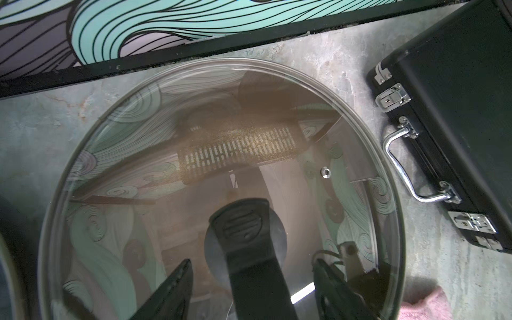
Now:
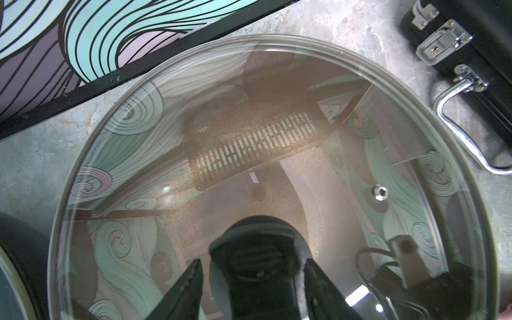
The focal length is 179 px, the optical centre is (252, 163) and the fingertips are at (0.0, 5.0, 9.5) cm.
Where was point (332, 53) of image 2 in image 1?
[314, 86]
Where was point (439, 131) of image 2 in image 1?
[382, 162]
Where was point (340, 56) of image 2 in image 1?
[320, 90]
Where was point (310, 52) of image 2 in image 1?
[297, 81]
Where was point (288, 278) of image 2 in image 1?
[267, 237]
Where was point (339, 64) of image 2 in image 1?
[318, 95]
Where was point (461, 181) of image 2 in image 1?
[393, 203]
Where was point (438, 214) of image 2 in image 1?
[377, 228]
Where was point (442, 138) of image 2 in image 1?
[384, 168]
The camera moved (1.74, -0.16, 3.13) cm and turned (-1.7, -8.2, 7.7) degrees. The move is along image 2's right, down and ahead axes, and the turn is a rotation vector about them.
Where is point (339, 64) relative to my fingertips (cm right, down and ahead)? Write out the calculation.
In image 1: (318, 95)
Lens distortion: small, but non-square pixels can throw off triangulation
Depth by eye ≈ 14.7 cm
Right of the camera ≈ 7.1 cm
Down from the camera ≈ -7.6 cm
Offset = (right, down, depth) - fingertips = (7.1, -7.6, 14.7) - (0.0, 5.0, 9.5) = (7.1, -12.6, 5.2) cm
Between the fingers? no
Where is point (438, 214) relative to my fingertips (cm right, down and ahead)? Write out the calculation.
In image 1: (377, 228)
Lens distortion: small, but non-square pixels can throw off triangulation
Depth by eye ≈ 14.6 cm
Right of the camera ≈ 15.2 cm
Down from the camera ≈ 3.9 cm
Offset = (right, down, depth) - fingertips = (15.2, 3.9, 14.6) - (0.0, 5.0, 9.5) = (15.2, -1.1, 5.1) cm
Between the fingers? no
